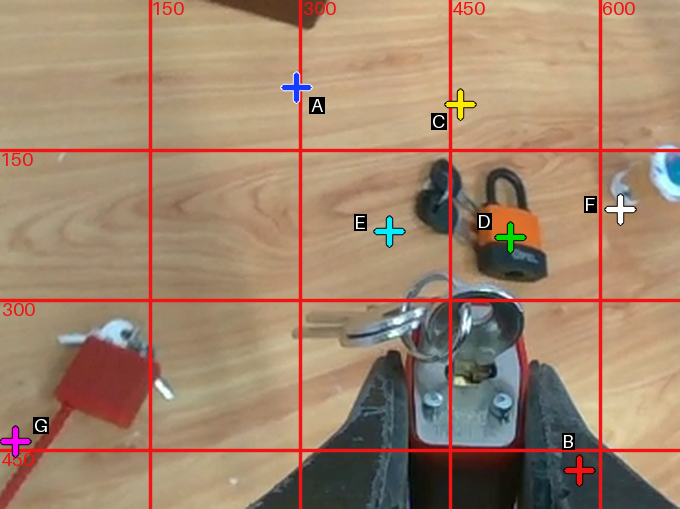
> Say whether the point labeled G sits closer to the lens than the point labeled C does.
Yes.
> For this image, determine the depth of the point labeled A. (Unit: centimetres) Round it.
47 cm.
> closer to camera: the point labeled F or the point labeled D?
The point labeled D.
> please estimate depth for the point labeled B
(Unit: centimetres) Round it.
9 cm.
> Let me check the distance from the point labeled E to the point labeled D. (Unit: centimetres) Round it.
8 cm.
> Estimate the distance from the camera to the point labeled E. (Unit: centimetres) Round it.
47 cm.
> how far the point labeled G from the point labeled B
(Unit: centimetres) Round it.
32 cm.
